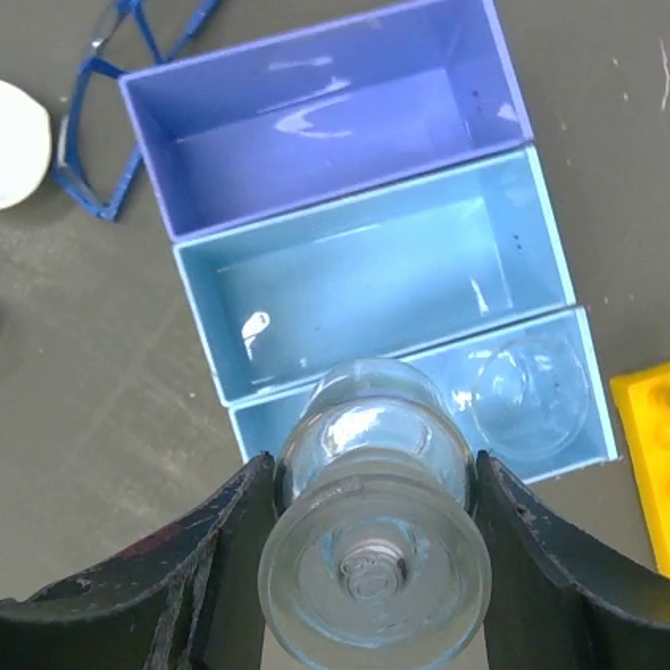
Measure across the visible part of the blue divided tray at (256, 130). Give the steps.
Actual span ≈ 16.6 cm
Edge pixels: (145, 160), (509, 58)
Apparent span = √((509 - 145)² + (160 - 58)²) = 378 px
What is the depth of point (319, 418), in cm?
13.8
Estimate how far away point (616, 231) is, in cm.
36.8
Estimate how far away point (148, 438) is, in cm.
34.0
